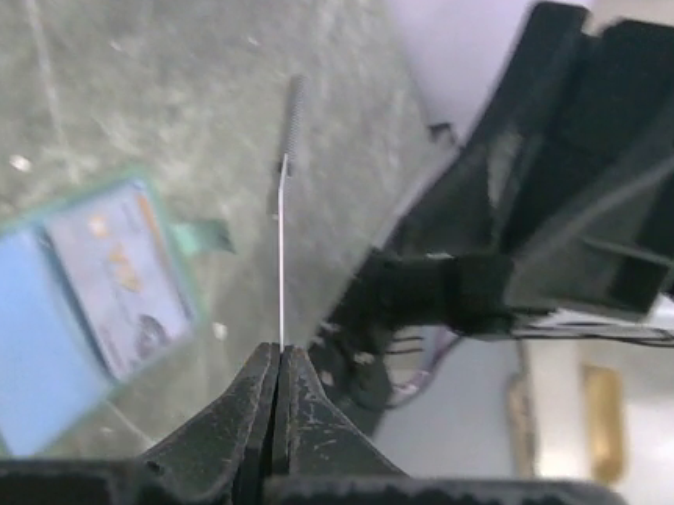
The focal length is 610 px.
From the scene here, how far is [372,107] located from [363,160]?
6.4 centimetres

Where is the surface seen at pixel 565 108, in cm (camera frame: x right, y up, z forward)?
(8.9, 5.6, 24.7)

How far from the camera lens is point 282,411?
0.320 feet

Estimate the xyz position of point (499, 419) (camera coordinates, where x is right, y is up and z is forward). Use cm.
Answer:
(22.7, -23.4, 85.6)

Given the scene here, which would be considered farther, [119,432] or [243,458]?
[119,432]

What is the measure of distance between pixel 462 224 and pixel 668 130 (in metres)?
0.073

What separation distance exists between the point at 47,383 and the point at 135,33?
0.209 metres

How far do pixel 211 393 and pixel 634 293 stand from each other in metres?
0.257

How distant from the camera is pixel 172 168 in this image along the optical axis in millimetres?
376

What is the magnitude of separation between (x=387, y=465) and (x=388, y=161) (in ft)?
1.874

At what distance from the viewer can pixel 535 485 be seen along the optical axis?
0.109 feet

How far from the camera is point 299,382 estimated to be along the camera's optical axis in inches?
4.38

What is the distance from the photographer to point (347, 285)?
0.539 metres

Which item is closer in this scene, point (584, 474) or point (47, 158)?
point (47, 158)

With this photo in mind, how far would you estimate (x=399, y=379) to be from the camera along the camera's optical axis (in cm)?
59.5

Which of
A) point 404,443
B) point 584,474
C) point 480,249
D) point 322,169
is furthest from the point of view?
point 584,474

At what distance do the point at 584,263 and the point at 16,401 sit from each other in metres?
0.243

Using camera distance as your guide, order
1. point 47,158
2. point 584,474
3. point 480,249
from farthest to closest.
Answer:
point 584,474
point 47,158
point 480,249

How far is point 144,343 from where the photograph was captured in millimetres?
334

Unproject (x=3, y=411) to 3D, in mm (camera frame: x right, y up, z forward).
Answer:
(-149, -71, 262)

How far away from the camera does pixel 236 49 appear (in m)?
0.443

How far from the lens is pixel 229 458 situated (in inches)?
3.07
